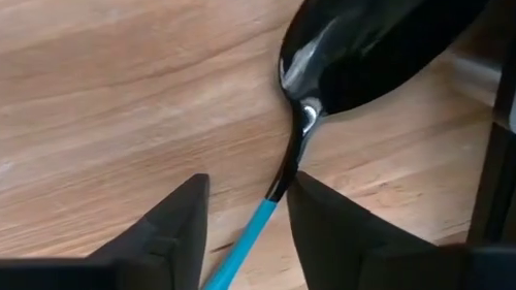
- Sweeping sideways from the photo's centre, which direction gets you to the edge without ever passing the spoon seen at (x=394, y=1), right or left?
1. right
2. left
- 2
- In standard image coordinates, is the x value of the spoon seen at (x=394, y=1) less than half the image width?
1. yes
2. no
- 2
